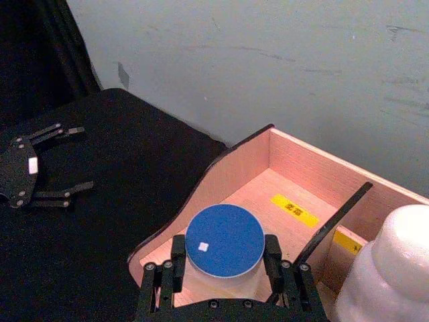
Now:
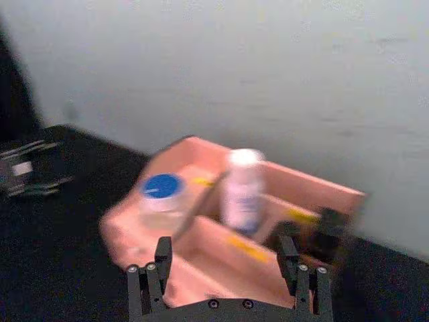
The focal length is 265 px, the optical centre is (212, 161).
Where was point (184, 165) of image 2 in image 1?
[258, 171]
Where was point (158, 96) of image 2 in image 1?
[225, 57]
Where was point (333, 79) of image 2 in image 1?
out of view
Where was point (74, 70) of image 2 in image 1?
[123, 22]
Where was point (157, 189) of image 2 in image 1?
[212, 250]
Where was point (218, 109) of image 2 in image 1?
[323, 81]
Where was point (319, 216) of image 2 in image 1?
out of view
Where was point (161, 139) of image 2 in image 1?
[226, 118]
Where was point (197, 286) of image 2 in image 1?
out of view
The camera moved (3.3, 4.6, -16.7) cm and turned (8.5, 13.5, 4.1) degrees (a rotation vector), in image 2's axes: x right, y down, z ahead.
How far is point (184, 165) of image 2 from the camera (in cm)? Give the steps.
Match in image 1: (258, 171)
Lens distortion: small
Without the rotation = (258, 171) rotated by (-8.5, -13.5, -4.1) degrees = (197, 210)
Shift in y = 210 - 165 = 45 px
Pixels from centre = 210 - 161 = 49 px
Depth = (focal length * move down - pixels from centre * move ahead) / shift = (265 * 4.6 - 49 * (-16.7)) / 45 = (1219 - (-818.3)) / 45 = 2037.3 / 45 = 45.3 cm
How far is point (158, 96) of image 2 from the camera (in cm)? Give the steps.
Match in image 1: (225, 57)
Lens distortion: small
Without the rotation = (225, 57) rotated by (-8.5, -13.5, -4.1) degrees = (157, 100)
Shift in y = 100 - 96 = 4 px, too small to triangulate
Depth: about 55.8 cm
